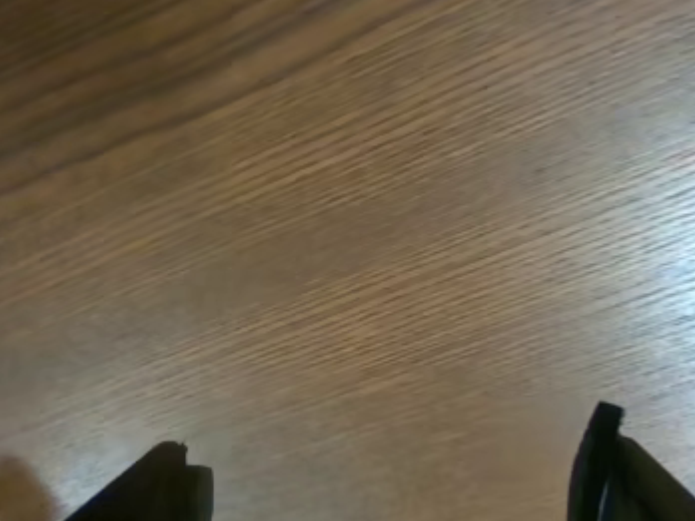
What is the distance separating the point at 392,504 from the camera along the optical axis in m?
0.24

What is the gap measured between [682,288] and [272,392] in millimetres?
135

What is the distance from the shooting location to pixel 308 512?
0.24 meters

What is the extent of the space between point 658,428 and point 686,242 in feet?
0.23

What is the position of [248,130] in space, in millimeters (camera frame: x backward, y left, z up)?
(-183, 28, 37)

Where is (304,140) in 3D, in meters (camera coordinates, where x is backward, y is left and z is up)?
(-0.183, 0.012, 0.034)

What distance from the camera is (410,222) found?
0.19 m

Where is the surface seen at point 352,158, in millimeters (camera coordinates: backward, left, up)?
(-185, -1, 29)

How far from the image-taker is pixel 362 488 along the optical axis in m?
0.24

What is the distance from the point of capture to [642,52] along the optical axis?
0.553 feet

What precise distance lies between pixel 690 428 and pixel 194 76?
0.644ft

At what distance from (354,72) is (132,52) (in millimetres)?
60

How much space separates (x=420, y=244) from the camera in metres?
0.20

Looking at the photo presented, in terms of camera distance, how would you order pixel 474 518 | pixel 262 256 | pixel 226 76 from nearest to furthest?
pixel 226 76 → pixel 262 256 → pixel 474 518

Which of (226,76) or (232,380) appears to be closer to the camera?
(226,76)

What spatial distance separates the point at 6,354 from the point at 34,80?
0.312 ft

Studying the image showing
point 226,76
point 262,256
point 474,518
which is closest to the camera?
point 226,76

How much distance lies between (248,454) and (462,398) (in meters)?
0.08

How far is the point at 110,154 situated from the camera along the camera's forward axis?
18.7cm

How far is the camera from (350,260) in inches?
7.81

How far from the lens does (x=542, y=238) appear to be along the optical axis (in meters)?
0.19

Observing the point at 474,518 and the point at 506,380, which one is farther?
the point at 474,518
